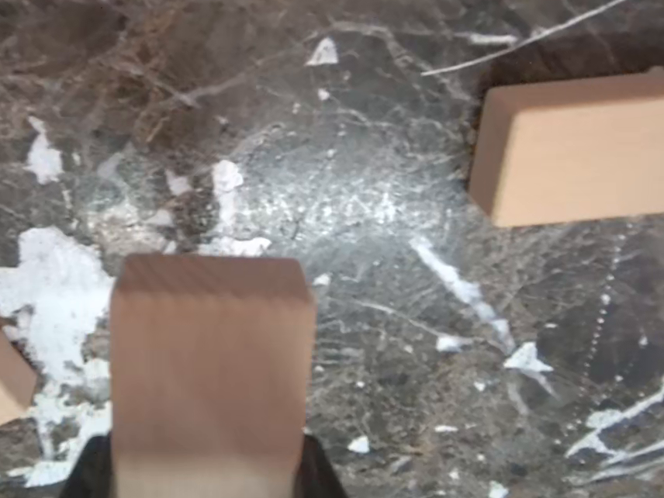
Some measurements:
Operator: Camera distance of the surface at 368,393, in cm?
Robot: I'd estimate 18 centimeters.
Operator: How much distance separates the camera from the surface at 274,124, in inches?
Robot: 5 inches from the camera.
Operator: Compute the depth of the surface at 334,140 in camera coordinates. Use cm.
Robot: Estimated at 13 centimeters.
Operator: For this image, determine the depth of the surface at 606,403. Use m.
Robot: 0.21 meters or so.
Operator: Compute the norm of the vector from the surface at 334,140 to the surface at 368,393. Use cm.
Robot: About 9 centimeters, straight-line.
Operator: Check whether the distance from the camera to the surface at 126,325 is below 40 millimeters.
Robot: no
